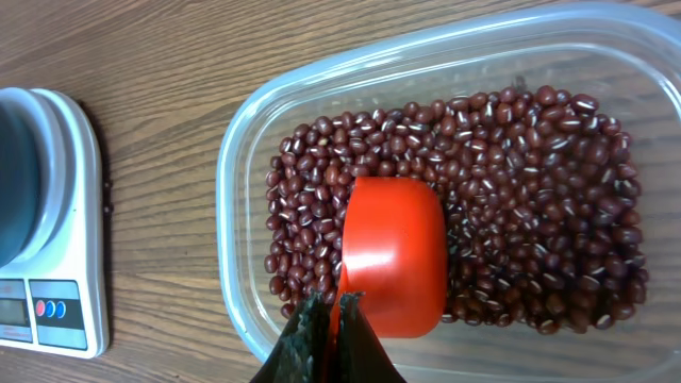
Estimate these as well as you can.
What's the planar correction from the current tool axis to the bowl seen at (590, 65) (inches)? Reply in plain English. 4.3 in to the right and 2.3 in up, then it's aligned.
Straight-line distance, gripper fingertips to the white scale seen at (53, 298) (inches)? Reply in plain English. I estimate 11.5 in.
How far apart are the jaw tips and the scoop seen at (394, 232) (inches)? Reply in plain English. About 1.4 in straight-line.
Give me the depth of the bowl seen at (590, 65). Report lengths in inches. Reply in plain English. About 5.8 in.
